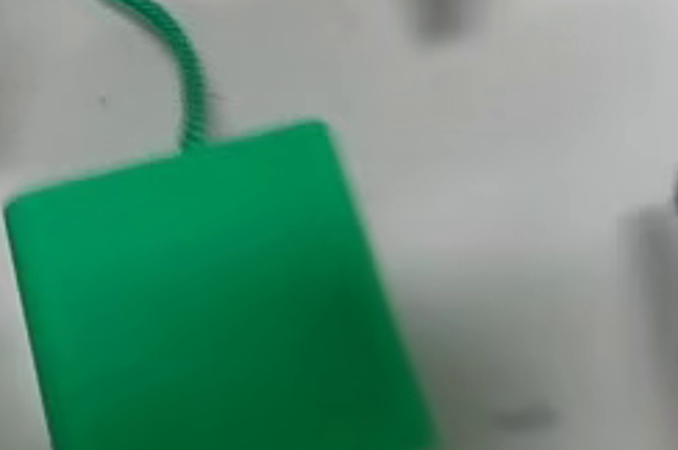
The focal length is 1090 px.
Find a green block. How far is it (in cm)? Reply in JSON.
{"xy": [223, 370], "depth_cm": 8.5}
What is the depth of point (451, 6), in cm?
12.1
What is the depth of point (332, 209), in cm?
9.0
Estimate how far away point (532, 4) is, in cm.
12.1
